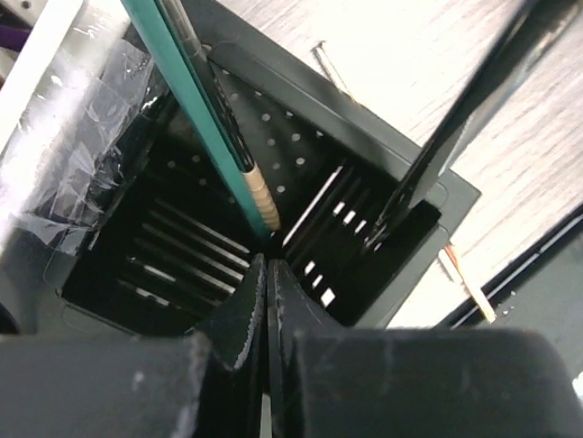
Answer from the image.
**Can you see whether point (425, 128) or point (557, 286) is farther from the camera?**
point (557, 286)

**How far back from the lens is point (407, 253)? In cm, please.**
~13.8 cm

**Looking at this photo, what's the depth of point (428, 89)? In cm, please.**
~26.9 cm

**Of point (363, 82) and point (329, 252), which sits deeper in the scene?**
point (363, 82)

